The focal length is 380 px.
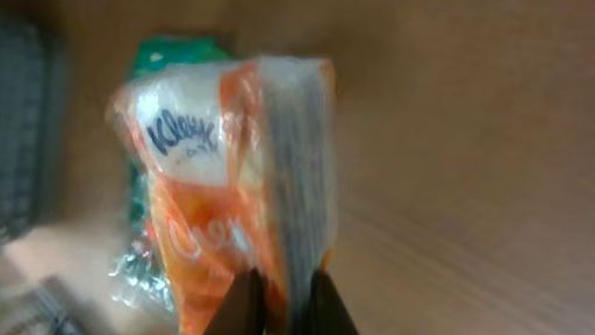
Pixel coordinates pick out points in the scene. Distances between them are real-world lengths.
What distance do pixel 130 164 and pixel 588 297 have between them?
0.468 meters

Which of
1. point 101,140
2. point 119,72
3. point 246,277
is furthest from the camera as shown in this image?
point 101,140

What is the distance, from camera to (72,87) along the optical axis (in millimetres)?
548

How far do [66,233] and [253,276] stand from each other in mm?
623

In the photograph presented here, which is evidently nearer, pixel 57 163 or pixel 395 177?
pixel 395 177

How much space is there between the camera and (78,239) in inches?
22.42

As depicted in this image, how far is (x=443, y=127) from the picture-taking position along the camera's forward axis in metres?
0.274

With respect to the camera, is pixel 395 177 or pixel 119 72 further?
pixel 119 72

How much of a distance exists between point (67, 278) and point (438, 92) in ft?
2.042

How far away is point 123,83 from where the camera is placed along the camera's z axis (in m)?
0.476

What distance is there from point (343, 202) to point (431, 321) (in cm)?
11.0

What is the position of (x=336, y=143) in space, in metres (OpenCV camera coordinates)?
(0.032, -0.020, 0.320)

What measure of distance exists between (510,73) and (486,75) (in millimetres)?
14

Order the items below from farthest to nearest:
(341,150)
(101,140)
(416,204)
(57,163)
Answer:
1. (57,163)
2. (101,140)
3. (341,150)
4. (416,204)

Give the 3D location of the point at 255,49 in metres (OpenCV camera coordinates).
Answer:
(-0.041, -0.114, 0.359)

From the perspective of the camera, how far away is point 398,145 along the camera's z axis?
0.961ft

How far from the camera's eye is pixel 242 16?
363mm

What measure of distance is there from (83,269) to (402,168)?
0.522m

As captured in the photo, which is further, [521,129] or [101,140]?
[101,140]

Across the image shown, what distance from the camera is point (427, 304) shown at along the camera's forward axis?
29.1 cm

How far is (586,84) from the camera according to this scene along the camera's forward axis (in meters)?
0.230

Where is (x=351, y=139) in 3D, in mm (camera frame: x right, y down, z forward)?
(44, -23, 312)

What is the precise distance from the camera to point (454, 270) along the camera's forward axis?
27.9cm
